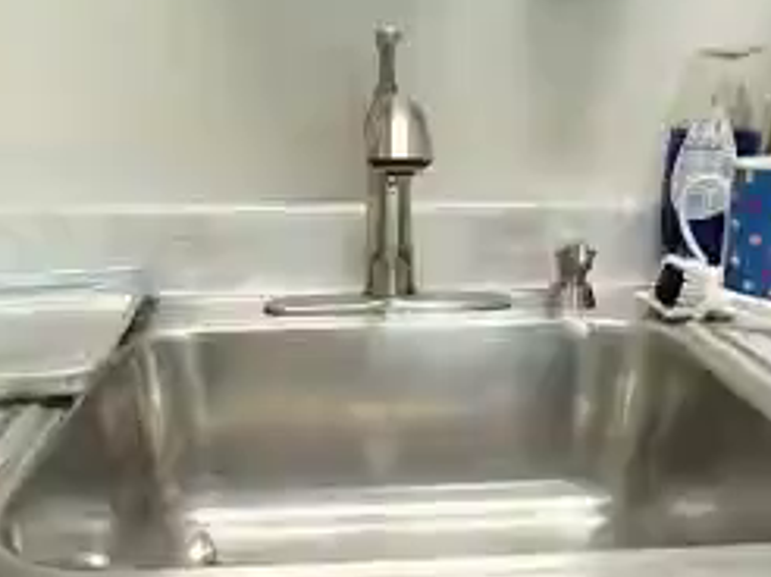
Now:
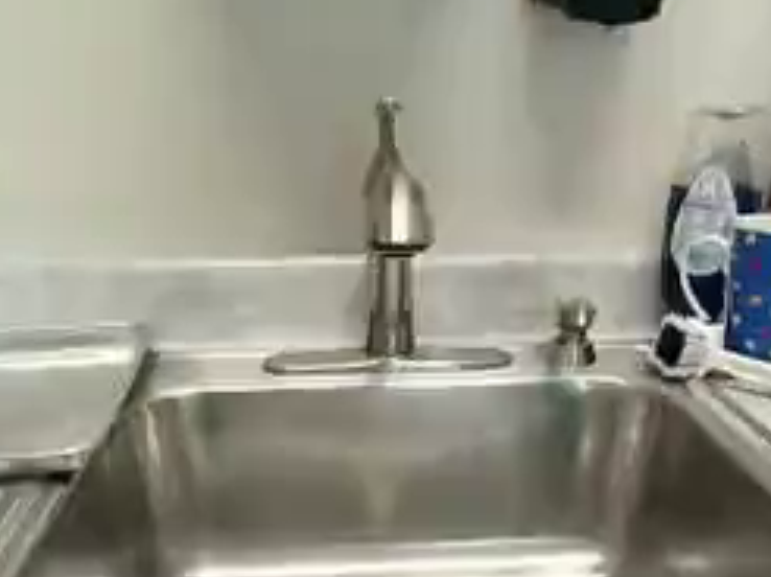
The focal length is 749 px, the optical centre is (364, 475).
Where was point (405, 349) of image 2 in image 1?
[406, 291]
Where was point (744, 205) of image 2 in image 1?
[743, 147]
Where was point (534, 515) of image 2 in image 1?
[534, 457]
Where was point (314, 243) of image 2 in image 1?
[313, 189]
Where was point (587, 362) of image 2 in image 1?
[587, 305]
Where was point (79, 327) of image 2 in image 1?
[79, 272]
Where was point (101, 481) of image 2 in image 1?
[100, 417]
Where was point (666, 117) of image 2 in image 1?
[665, 64]
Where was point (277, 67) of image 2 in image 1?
[277, 8]
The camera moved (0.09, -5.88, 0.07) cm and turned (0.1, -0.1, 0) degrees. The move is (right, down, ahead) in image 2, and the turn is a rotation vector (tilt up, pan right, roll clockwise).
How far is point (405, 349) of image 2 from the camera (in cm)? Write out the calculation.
Same point in image 1: (406, 291)
Lens distortion: small
Corrected for the turn = (406, 291) rotated by (-0.1, 0.1, 0) degrees = (407, 292)
Shift in y = 292 - 349 = -57 px
Pixels from centre = 292 - 475 = -183 px
Depth = (focal length * move down - pixels from centre * move ahead) / shift = (749 * (-5.88) - (-183) * 0.07) / (-57) = (-4404.12 - (-12.81)) / (-57) = -4391.31 / (-57) = 77.0 cm
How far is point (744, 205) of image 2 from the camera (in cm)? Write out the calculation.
Same point in image 1: (743, 147)
Lens distortion: small
Corrected for the turn = (743, 147) rotated by (-0.1, 0.1, 0) degrees = (744, 148)
Shift in y = 148 - 205 = -57 px
Pixels from centre = 148 - 475 = -327 px
Depth = (focal length * move down - pixels from centre * move ahead) / shift = (749 * (-5.88) - (-327) * 0.07) / (-57) = (-4404.12 - (-22.89)) / (-57) = -4381.23 / (-57) = 76.9 cm
